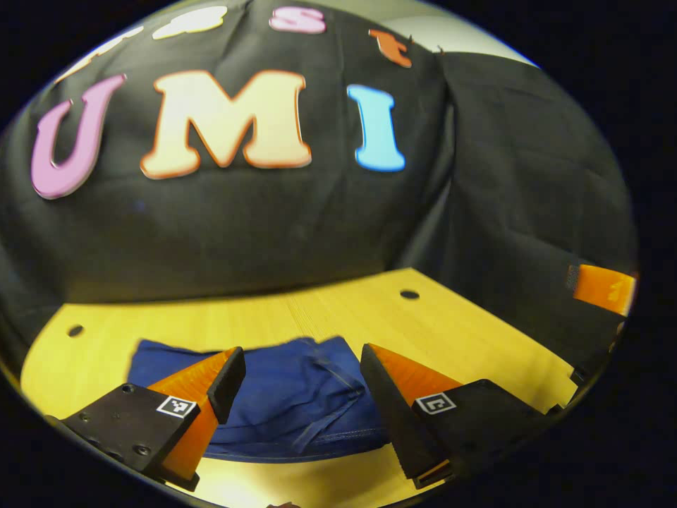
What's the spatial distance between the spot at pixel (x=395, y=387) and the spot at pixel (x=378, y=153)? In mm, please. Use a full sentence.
The real-world distance between the spot at pixel (x=395, y=387) and the spot at pixel (x=378, y=153) is approximately 575 mm.
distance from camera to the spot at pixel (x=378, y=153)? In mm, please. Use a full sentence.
The estimated depth of the spot at pixel (x=378, y=153) from the camera is 526 mm.
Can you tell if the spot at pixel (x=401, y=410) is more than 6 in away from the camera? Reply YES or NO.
NO
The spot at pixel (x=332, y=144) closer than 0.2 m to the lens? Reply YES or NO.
NO
